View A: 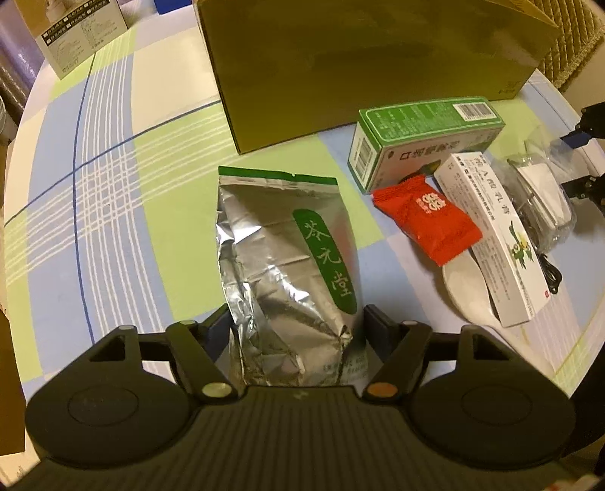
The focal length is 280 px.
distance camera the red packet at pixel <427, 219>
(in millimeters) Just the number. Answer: 159
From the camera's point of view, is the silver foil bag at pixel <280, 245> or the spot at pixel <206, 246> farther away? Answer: spot at pixel <206, 246>
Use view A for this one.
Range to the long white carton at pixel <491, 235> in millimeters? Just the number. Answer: 152
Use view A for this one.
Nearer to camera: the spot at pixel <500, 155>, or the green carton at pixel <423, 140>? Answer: green carton at pixel <423, 140>
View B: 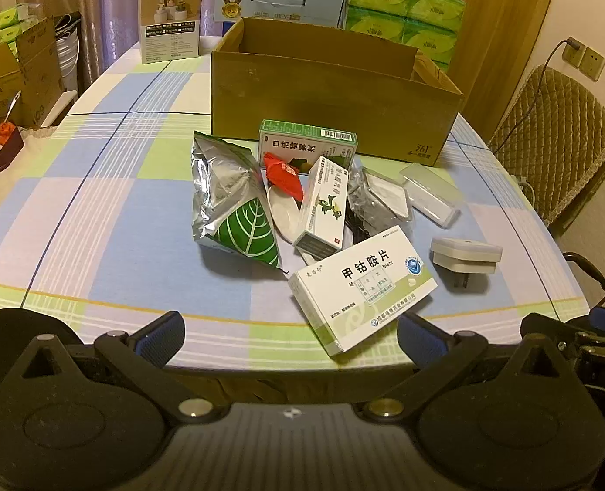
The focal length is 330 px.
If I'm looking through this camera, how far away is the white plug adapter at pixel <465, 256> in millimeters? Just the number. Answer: 279
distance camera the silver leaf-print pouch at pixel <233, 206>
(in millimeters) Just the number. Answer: 281
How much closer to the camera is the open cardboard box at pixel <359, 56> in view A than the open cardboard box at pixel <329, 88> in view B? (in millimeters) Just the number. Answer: 225
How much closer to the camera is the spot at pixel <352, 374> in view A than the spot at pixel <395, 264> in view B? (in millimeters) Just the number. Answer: 162
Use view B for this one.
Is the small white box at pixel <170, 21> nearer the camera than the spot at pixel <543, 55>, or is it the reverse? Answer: small white box at pixel <170, 21>
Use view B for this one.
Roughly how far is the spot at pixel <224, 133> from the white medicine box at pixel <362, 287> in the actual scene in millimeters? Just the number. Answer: 293
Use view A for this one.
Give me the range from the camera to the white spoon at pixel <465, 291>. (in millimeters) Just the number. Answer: 162
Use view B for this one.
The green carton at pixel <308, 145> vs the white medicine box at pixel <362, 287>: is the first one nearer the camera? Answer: No
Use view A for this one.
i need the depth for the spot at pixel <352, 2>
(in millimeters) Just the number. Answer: 102
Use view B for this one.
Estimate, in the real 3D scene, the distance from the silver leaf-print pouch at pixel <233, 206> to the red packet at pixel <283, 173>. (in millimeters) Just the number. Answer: 92
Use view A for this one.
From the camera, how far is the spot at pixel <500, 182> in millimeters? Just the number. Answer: 170
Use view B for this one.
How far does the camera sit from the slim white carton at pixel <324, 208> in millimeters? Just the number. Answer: 317
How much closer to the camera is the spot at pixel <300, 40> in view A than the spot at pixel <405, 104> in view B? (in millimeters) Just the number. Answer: 263
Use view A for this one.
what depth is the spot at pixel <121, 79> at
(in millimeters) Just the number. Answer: 241
